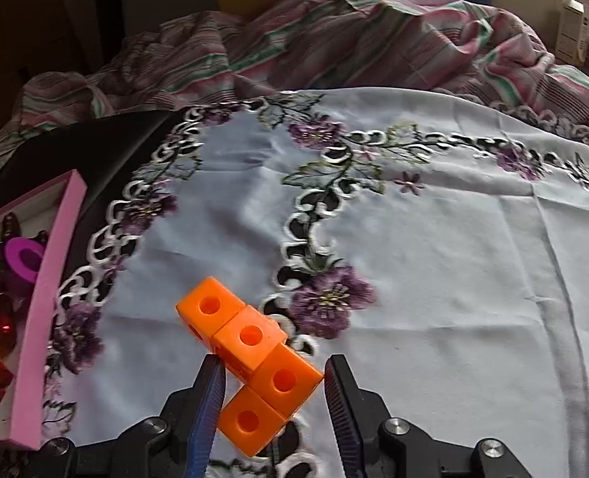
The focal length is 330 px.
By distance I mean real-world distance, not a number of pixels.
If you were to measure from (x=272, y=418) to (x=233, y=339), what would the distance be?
3.3 cm

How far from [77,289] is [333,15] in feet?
2.12

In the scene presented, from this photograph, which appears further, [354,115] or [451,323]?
[354,115]

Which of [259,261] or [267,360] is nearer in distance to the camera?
[267,360]

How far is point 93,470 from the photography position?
0.05 m

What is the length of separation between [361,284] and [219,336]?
137 millimetres

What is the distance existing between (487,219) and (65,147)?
61.5cm

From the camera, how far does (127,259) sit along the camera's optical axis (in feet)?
0.83

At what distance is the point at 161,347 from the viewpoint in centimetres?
20.0

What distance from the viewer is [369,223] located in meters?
0.27

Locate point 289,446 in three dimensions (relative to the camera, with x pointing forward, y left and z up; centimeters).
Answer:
(15.5, 0.2, -11.3)

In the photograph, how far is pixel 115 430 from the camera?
15.7 cm

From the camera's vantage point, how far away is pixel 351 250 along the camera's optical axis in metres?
0.25

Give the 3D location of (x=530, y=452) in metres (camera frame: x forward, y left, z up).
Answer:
(0.131, -0.149, -0.123)

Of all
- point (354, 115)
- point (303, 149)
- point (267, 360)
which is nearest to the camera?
point (267, 360)

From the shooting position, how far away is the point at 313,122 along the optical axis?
375 mm

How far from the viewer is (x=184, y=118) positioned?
421mm

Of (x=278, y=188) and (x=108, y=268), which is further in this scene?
(x=278, y=188)

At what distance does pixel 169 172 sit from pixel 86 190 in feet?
0.39

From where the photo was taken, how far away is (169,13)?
80.8cm

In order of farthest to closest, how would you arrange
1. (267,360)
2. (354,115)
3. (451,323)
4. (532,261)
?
(354,115), (532,261), (451,323), (267,360)

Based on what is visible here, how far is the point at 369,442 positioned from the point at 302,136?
1.082 feet

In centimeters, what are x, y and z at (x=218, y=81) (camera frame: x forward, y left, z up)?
(57.6, 14.1, 30.8)
